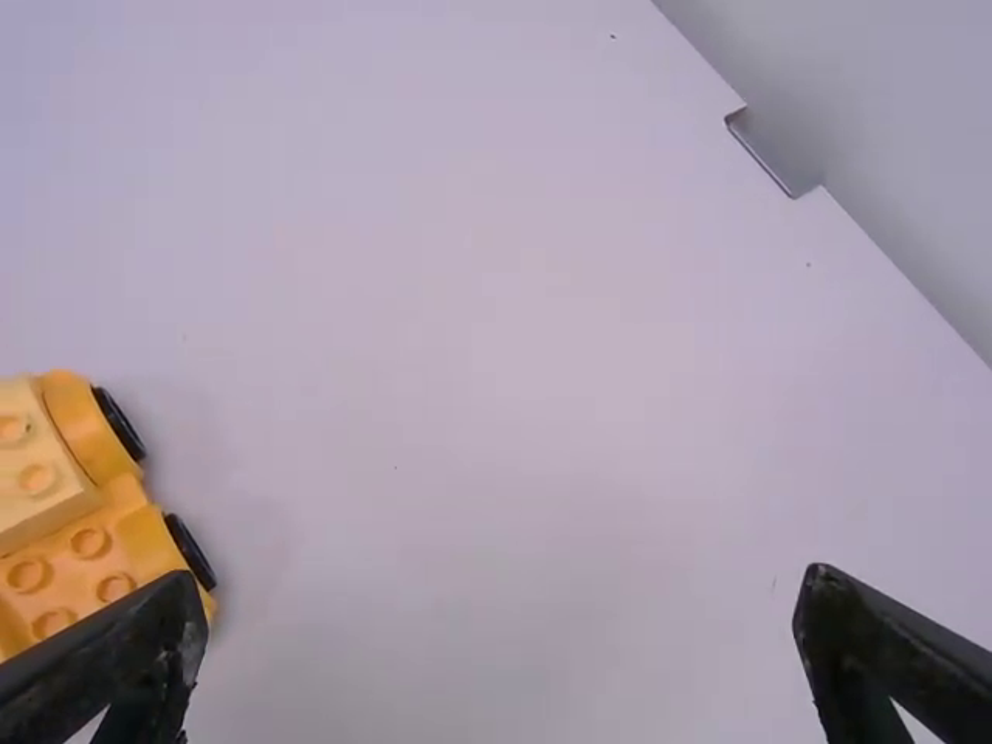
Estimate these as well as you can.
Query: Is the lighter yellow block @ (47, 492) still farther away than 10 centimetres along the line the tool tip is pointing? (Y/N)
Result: N
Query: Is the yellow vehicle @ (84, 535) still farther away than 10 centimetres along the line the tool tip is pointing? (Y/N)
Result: N
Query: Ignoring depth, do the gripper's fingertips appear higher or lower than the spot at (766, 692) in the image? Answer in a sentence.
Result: In the image, the gripper's fingertips appear higher than the spot at (766, 692).
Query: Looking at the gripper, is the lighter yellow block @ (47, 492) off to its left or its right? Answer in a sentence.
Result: The side of the gripper that the lighter yellow block @ (47, 492) is on is the left.
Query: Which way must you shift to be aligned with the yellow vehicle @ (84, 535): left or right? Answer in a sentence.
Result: Compared with the jaws, the yellow vehicle @ (84, 535) is off to the left.
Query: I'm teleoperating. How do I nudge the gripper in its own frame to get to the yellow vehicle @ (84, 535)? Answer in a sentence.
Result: In the end effector's own frame, reaching the yellow vehicle @ (84, 535) takes a move of 12.1 centimetres to the left, 4.4 centimetres down and 6.6 centimetres forward.
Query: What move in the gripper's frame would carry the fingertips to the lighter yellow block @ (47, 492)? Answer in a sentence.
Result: Measured from the fingertips in the tool frame, the lighter yellow block @ (47, 492) lies 12.0 centimetres to the left, 2.3 centimetres down and 5.9 centimetres forward.
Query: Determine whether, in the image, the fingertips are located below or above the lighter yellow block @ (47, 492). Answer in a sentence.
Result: The fingertips appear below the lighter yellow block @ (47, 492) in the image.
